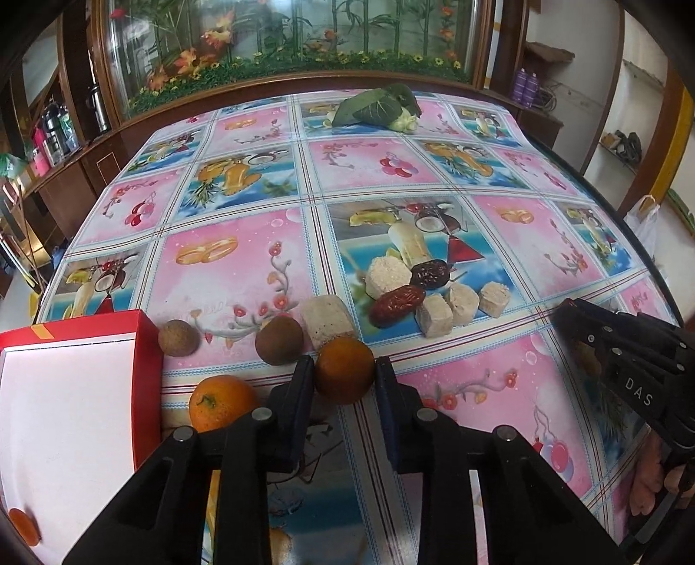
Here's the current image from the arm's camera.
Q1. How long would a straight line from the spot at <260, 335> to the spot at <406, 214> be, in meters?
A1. I get 0.153m.

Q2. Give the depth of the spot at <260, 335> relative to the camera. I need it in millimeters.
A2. I'd estimate 128mm.

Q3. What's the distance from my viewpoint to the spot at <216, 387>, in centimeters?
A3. Roughly 10.1cm.

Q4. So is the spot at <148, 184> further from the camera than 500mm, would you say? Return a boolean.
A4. false

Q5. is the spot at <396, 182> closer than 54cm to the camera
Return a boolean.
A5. true

